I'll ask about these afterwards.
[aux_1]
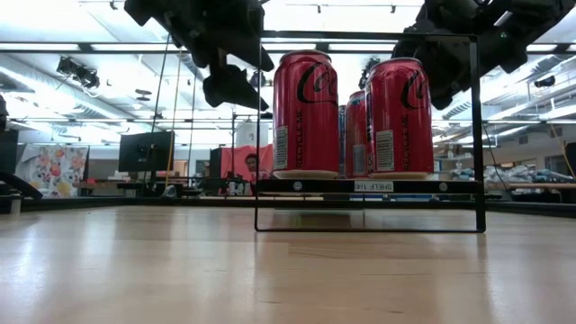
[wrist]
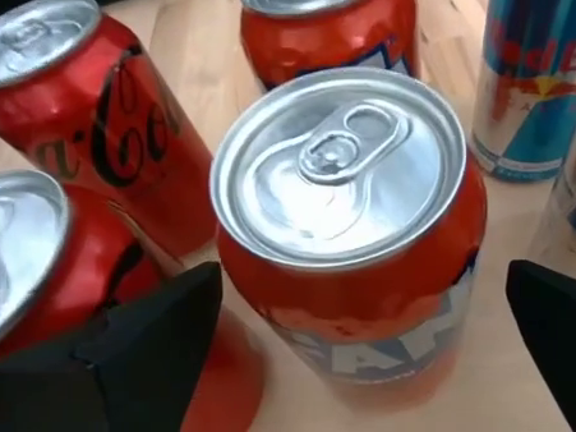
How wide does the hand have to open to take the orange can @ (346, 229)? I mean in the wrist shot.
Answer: Something like 62 millimetres.
